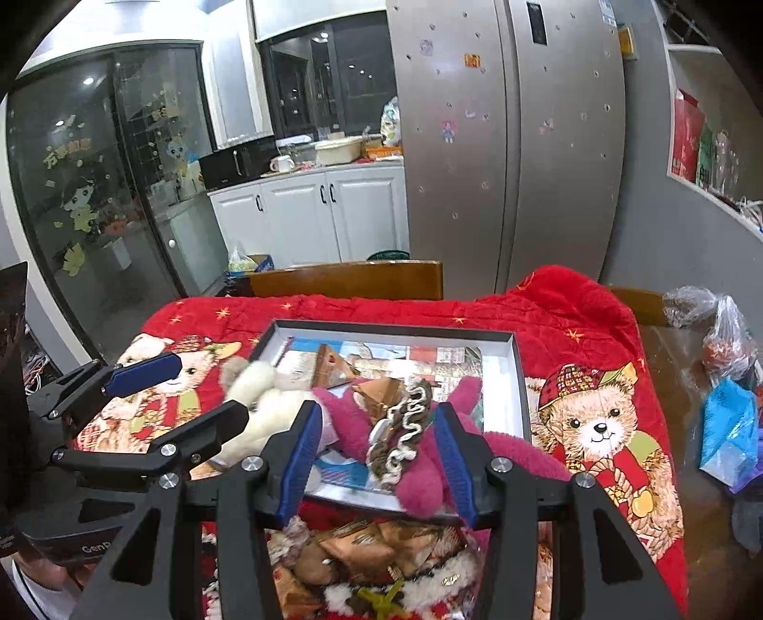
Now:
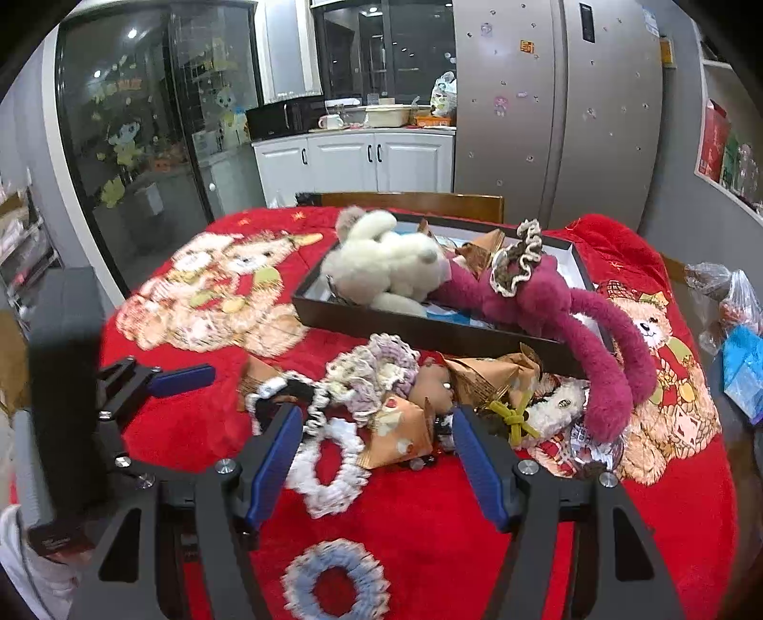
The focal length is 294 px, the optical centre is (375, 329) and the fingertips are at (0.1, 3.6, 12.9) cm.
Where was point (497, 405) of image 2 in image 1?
[364, 593]
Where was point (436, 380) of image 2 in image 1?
[315, 558]
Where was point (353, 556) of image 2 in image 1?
out of view
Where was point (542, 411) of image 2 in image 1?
[422, 588]
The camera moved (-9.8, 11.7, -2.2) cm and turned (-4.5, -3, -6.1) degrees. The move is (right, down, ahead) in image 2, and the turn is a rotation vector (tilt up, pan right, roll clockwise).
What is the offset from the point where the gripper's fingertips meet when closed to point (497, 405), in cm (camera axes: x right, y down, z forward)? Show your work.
Same point in image 1: (364, 593)
Lens distortion: too large to triangulate
Depth by eye ≈ 17.6 cm
Right of the camera ≈ 8.0 cm
Down from the camera ≈ 5.0 cm
From the fingertips = (right, down, depth) - fingertips = (8.0, 5.0, 17.6) - (0.1, 3.6, 12.9) = (7.9, 1.4, 4.7) cm
Would the fingertips close on that exact spot? no
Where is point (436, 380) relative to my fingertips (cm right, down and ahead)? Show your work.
Same point in image 1: (315, 558)
Lens distortion: too large to triangulate
Depth by eye ≈ 20.7 cm
Right of the camera ≈ 4.4 cm
Down from the camera ≈ 3.7 cm
From the fingertips = (right, down, depth) - fingertips = (4.4, 3.7, 20.7) - (0.1, 3.6, 12.9) = (4.3, 0.1, 7.8) cm
Would the fingertips close on that exact spot? no
